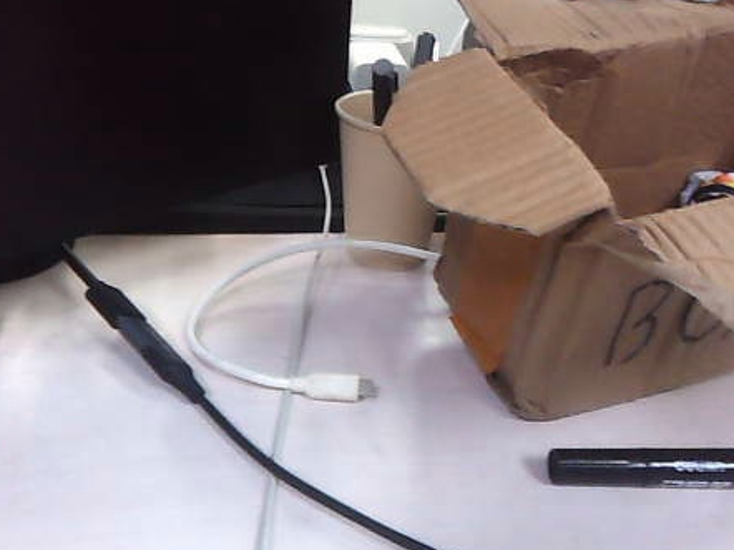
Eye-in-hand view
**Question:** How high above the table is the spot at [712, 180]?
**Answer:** 3.3 in.

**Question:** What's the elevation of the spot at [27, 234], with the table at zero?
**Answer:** 2.4 in.

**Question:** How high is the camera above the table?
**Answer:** 8.8 in.

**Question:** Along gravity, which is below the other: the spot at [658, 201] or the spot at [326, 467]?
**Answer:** The spot at [326, 467].

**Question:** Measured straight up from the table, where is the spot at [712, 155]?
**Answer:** 3.7 in.

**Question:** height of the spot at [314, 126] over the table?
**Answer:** 3.0 in.

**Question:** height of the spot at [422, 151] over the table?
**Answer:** 5.0 in.

